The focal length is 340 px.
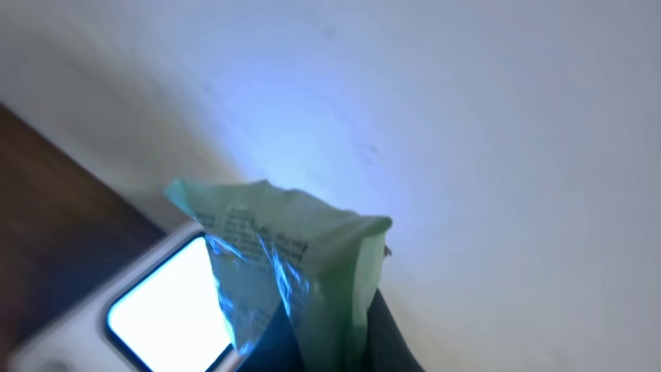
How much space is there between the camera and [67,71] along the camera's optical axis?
219mm

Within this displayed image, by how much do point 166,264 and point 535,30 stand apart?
22.9 cm

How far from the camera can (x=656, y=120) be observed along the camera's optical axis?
6.03 inches

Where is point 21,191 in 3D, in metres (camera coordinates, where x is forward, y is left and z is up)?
(0.233, 0.215, -0.005)

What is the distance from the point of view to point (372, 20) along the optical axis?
160 millimetres

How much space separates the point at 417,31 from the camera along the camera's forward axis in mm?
158

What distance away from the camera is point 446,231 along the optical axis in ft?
0.712

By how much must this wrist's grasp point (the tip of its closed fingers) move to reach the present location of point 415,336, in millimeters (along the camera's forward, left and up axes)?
(194, -77, -96)

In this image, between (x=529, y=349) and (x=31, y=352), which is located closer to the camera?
(x=31, y=352)

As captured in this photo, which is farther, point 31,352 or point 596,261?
point 596,261

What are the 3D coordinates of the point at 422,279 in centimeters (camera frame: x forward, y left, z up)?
(24.7, -7.0, -7.0)

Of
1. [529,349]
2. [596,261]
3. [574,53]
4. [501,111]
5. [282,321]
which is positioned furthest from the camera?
[529,349]

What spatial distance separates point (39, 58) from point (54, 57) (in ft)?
0.041

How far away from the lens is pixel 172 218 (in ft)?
0.918

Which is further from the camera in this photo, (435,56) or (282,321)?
(435,56)

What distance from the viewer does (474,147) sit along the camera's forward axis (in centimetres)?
18.1

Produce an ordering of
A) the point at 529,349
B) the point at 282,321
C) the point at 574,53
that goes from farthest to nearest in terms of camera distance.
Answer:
the point at 529,349 → the point at 574,53 → the point at 282,321

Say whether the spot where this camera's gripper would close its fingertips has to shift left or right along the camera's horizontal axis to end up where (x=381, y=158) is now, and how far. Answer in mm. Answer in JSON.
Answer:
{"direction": "right", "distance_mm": 32}

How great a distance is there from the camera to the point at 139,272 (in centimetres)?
19.4

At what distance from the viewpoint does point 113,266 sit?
253 millimetres

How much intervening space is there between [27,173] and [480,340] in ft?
1.210

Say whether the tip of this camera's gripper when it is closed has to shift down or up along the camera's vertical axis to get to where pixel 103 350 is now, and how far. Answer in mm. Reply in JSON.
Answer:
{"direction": "down", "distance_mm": 52}

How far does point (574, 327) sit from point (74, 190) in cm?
38.5

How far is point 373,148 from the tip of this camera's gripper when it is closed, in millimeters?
119

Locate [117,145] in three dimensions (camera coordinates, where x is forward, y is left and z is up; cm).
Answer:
(24.6, 15.5, 2.9)

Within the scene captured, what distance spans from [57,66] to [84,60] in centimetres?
2.5
